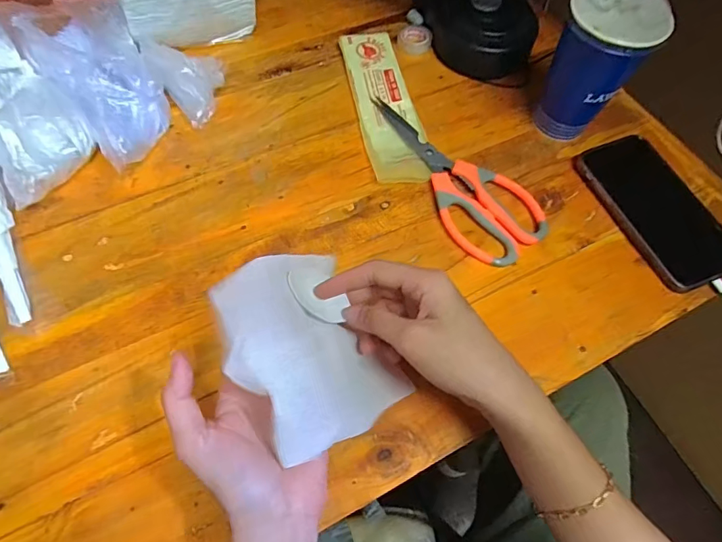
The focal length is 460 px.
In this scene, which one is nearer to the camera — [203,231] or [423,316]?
[423,316]

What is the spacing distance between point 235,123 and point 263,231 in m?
0.12

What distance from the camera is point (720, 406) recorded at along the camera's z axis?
0.87m

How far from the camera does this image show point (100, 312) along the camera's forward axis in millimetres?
351

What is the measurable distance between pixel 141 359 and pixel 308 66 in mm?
332

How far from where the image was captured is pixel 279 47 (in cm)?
49.4

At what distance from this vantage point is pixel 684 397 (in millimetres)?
931

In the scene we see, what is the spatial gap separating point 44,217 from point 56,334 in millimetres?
108

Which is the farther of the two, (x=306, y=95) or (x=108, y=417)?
(x=306, y=95)

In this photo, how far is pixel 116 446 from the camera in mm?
308

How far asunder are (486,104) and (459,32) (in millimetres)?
81

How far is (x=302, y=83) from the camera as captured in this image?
470mm

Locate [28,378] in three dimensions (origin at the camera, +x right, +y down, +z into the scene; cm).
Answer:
(-23.5, 7.6, 32.5)

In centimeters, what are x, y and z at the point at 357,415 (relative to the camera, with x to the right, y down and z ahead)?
(-0.2, 9.1, 28.9)

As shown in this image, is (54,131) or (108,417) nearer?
(108,417)

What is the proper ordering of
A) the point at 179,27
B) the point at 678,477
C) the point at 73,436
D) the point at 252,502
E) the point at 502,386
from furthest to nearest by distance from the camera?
the point at 678,477 → the point at 179,27 → the point at 73,436 → the point at 502,386 → the point at 252,502

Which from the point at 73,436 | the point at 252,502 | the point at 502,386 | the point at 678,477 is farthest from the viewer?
the point at 678,477

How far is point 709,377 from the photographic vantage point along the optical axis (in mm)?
870

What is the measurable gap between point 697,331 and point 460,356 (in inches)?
32.40

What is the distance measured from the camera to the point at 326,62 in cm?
48.4

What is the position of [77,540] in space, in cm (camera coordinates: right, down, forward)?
(-17.3, 16.4, 28.0)

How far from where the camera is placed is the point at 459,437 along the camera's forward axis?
323 mm

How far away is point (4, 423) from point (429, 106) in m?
0.43
